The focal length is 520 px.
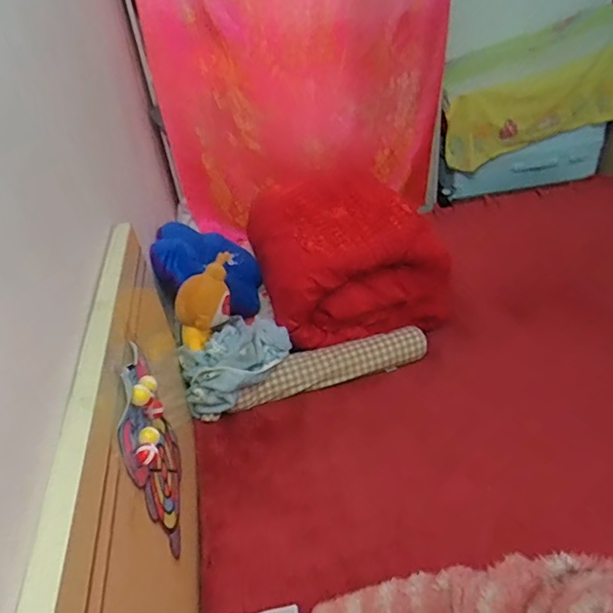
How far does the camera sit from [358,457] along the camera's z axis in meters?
1.14

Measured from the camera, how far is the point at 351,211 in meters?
1.37

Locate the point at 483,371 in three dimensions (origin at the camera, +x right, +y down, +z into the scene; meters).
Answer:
(0.497, 0.182, 1.452)

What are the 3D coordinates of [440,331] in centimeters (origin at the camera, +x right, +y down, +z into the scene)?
(36.8, 6.9, 141.5)

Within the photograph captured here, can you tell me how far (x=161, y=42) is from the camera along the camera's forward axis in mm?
1669

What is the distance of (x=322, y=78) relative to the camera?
1837mm

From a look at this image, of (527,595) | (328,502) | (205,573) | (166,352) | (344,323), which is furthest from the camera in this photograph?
(344,323)

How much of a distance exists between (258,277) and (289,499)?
0.66 m

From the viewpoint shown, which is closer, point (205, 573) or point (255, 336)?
point (205, 573)

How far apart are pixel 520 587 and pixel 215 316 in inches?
39.19

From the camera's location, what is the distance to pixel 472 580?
1.157 ft

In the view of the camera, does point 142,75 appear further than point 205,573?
Yes

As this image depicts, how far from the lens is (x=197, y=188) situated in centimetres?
185.4

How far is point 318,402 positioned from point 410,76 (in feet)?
4.20

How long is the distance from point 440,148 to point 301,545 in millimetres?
1631

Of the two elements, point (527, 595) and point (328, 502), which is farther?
point (328, 502)

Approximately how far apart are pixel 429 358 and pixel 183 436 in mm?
662

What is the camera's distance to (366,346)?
4.380 ft

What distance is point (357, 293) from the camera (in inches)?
50.44

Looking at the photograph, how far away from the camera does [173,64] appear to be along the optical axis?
1.69 metres

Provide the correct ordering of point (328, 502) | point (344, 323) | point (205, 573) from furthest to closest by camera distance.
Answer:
point (344, 323)
point (328, 502)
point (205, 573)

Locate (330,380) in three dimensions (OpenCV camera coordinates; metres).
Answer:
(0.060, 0.188, 1.305)

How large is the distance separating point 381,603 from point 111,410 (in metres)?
0.47
